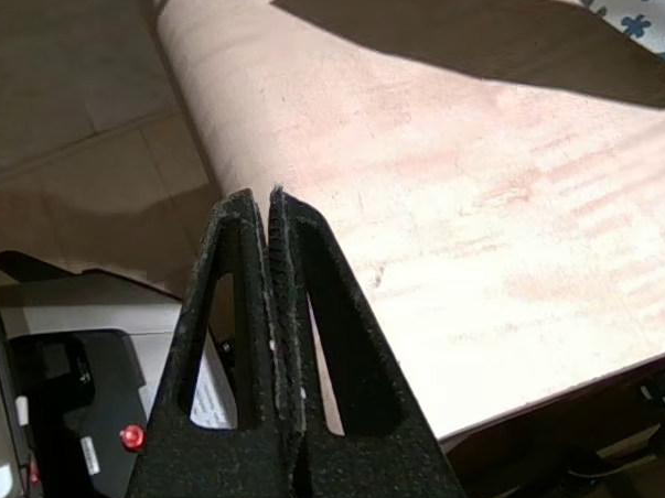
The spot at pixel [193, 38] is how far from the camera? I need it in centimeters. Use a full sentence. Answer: In this image, the depth of the spot at pixel [193, 38] is roughly 36.7 cm.
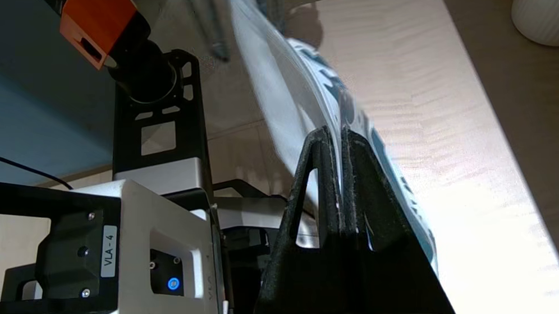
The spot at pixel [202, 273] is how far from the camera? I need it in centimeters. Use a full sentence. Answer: In this image, the depth of the spot at pixel [202, 273] is roughly 47.5 cm.
